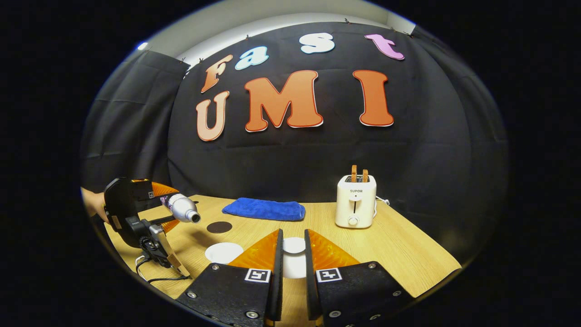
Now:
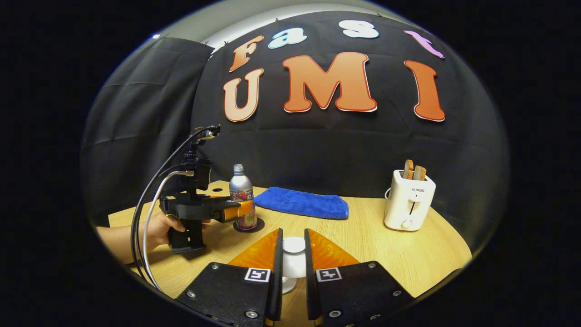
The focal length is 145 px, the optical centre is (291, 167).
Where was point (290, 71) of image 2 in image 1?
[250, 94]
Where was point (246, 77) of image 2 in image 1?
[215, 99]
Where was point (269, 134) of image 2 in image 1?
[235, 151]
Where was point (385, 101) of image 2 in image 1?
[331, 114]
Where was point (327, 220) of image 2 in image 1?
[285, 222]
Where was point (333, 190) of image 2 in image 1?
[294, 198]
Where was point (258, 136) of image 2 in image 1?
[225, 153]
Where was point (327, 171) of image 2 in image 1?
[285, 181]
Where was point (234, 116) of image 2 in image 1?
[205, 135]
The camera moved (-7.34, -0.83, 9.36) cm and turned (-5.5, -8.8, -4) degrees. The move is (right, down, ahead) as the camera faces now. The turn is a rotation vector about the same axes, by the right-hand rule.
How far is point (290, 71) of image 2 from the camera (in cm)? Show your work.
In image 1: (250, 94)
Lens distortion: too large to triangulate
Estimated depth: about 52.2 cm
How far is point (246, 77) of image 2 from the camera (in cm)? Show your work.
In image 1: (215, 99)
Lens distortion: too large to triangulate
Estimated depth: about 64.1 cm
